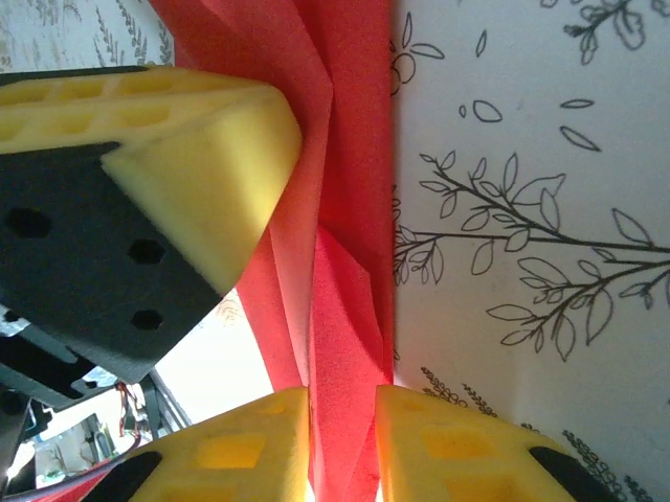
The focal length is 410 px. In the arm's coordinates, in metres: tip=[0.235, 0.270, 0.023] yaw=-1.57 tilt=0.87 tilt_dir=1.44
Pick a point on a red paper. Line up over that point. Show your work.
Red paper: pixel (345, 314)
Going straight down, the gripper lands at: (360, 395)
Gap right in the picture ≈ -0.006 m
Gap up in the picture ≈ 0.019 m
Picture right, in the arm's axes = (cos(yaw), sin(yaw)) = (cos(-1.57), sin(-1.57)) = (0.001, -1.000)
Picture up, in the arm's axes = (-sin(yaw), cos(yaw)) = (1.000, 0.001)
Move = gap right × picture right + gap up × picture up = -0.006 × (0.001, -1.000) + 0.019 × (1.000, 0.001) = (0.019, 0.006) m
Target = tip + move = (0.235, 0.270) + (0.019, 0.006) = (0.254, 0.276) m
Length of the move = √(0.019² + 0.006²) = 0.01992 m
Lined up to begin with (within 0.02 m)? 0.01992 < 0.02, so yes
